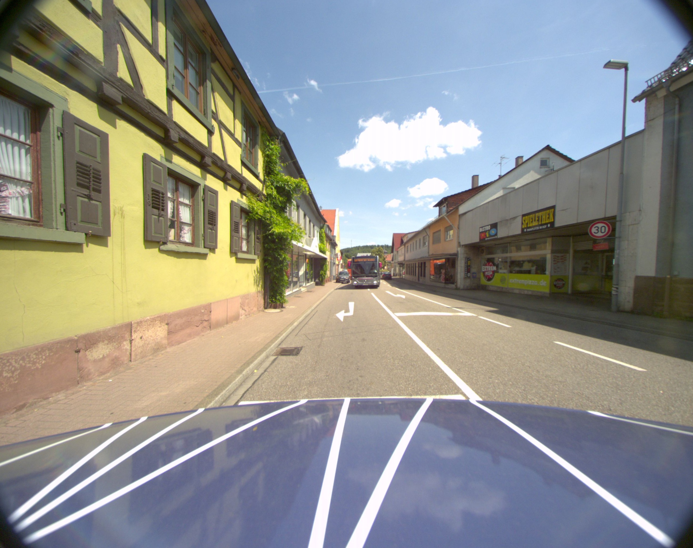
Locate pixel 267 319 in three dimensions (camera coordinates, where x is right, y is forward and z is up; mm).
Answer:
(-2644, 8001, -1413)

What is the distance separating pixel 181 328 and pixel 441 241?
2361 cm

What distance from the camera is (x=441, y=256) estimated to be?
23980mm

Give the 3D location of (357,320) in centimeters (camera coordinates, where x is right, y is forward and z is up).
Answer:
(34, 834, -148)

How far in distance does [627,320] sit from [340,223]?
151ft

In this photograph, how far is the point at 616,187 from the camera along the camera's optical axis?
327 inches

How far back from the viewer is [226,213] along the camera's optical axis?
638cm

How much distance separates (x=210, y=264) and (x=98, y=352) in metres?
2.83

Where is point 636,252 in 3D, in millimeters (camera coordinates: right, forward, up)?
(9183, 7751, 778)

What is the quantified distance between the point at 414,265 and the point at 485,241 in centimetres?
2239

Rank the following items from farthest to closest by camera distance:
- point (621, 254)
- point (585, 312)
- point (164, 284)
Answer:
point (585, 312) > point (621, 254) > point (164, 284)

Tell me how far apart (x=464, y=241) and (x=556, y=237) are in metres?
7.08

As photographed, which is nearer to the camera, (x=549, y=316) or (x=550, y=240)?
(x=549, y=316)

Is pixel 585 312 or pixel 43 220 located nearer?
pixel 43 220

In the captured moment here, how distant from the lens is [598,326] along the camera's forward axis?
7.09 meters

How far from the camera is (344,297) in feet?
53.7

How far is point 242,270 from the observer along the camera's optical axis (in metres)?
7.42

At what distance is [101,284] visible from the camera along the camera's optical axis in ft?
10.8

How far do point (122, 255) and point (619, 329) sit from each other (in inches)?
442

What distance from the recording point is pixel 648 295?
292 inches

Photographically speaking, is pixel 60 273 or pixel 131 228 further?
pixel 131 228

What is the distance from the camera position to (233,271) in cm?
682

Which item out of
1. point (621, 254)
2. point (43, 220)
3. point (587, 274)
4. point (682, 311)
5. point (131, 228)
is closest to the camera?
point (43, 220)
